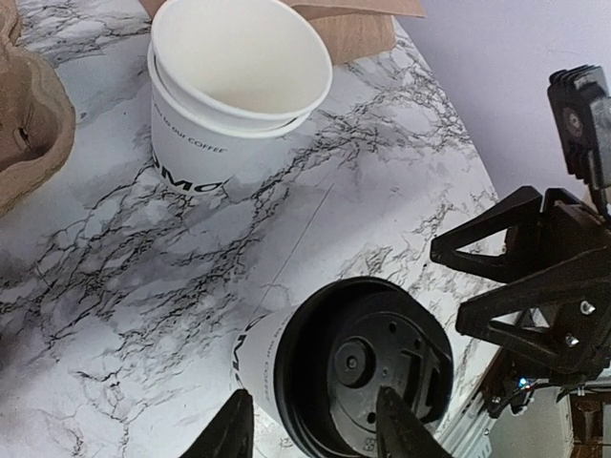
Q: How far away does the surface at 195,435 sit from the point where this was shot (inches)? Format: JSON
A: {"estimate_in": 7.1}
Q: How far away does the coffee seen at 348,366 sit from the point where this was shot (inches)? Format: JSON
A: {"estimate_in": 4.4}
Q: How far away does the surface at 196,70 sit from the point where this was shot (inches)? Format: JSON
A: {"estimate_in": 5.9}
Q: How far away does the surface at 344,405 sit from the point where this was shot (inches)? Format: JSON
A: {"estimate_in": 4.1}
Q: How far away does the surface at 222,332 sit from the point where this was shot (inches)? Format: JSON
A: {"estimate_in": 8.3}
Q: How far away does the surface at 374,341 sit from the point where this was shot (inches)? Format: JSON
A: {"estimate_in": 4.7}
